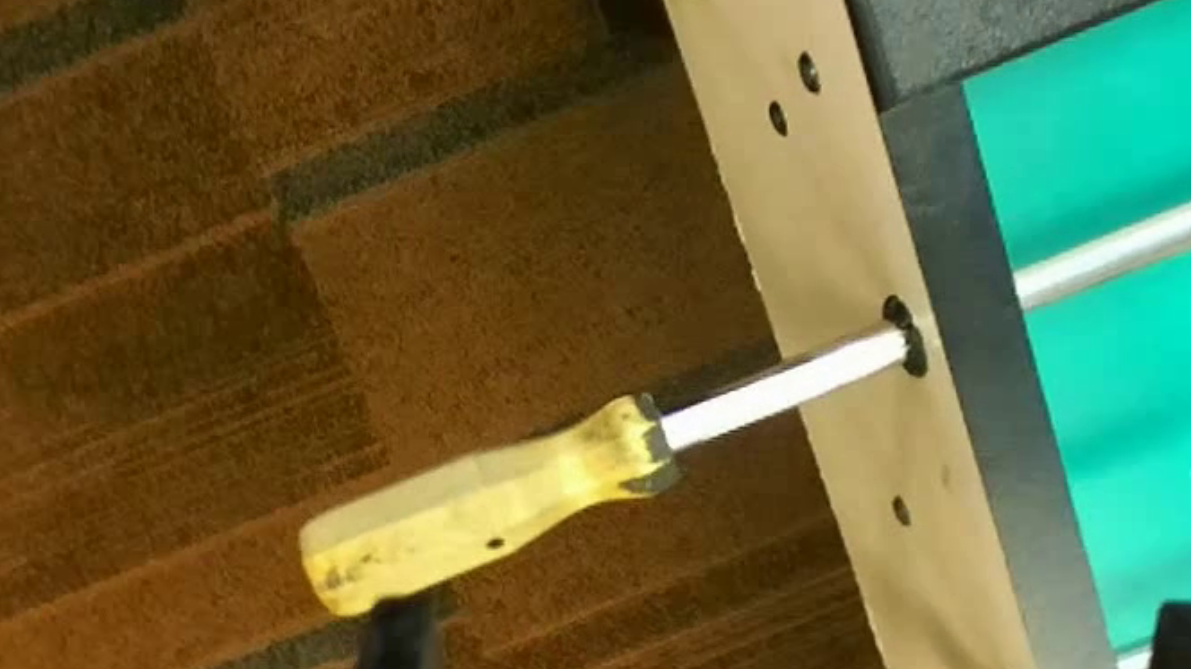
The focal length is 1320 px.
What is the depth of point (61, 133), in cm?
112.0
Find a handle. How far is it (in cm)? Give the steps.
Location: (390, 544)
Edges: (308, 577), (663, 435)
Size in pixels = sqrt((663 - 308)^2 + (577 - 435)^2) = 382 px
Real size: about 11.7 cm
Distance from the camera = focal length * real size / size in pixels = 1320 * 11.7 / 382 = 40.4 cm
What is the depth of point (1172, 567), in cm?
57.5
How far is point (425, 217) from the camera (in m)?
1.16
